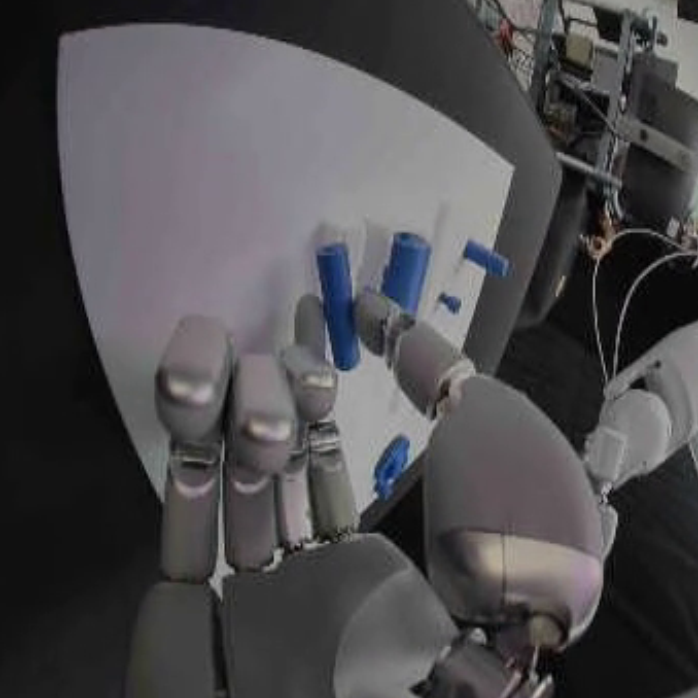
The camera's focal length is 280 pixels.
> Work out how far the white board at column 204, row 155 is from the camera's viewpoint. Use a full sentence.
The distance from the camera to the white board at column 204, row 155 is 8.7 centimetres.
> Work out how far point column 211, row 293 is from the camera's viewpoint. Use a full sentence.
The distance from the camera to point column 211, row 293 is 11.2 centimetres.
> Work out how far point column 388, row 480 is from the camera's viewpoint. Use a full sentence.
The distance from the camera to point column 388, row 480 is 33.1 centimetres.
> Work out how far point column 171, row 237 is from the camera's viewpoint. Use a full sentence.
The distance from the camera to point column 171, row 237 is 9.1 centimetres.
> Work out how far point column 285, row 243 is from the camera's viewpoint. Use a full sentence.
The distance from the camera to point column 285, row 243 is 12.8 centimetres.
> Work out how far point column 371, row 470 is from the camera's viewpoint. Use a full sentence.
The distance from the camera to point column 371, row 470 is 32.2 centimetres.
